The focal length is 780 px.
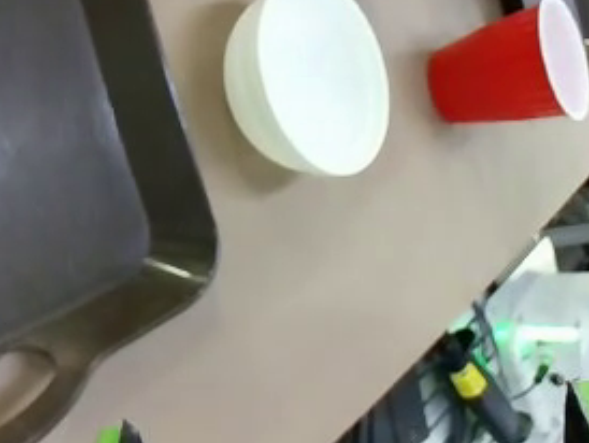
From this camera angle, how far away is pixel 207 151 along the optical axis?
0.414 meters

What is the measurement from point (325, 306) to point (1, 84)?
0.796 ft

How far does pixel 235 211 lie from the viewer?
16.75 inches

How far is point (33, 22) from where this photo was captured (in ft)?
1.105

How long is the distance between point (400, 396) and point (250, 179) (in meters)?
0.405

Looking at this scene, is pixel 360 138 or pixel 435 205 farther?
pixel 435 205

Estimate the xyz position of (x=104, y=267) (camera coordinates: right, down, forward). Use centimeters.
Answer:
(-8.9, 2.3, 36.0)

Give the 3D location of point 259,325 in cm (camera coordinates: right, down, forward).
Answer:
(-2.0, 5.8, 43.1)

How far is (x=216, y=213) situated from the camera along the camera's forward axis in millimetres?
414

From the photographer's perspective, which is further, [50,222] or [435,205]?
[435,205]

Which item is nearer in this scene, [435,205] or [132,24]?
[132,24]

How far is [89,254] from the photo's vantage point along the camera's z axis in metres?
0.353

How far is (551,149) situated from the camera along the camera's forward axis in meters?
0.780

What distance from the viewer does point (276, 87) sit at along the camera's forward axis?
1.314 ft

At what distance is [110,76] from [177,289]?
0.107m

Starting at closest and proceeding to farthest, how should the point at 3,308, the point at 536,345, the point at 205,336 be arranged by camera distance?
1. the point at 3,308
2. the point at 205,336
3. the point at 536,345

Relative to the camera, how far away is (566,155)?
81.1 cm

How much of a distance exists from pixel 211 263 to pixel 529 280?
72.7 centimetres

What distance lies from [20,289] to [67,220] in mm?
41

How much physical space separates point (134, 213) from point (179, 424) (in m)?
0.107

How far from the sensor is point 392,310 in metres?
0.531

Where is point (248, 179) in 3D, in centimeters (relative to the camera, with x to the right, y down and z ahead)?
(-2.6, -2.3, 43.6)

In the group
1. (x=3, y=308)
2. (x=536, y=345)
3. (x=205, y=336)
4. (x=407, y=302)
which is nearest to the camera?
(x=3, y=308)
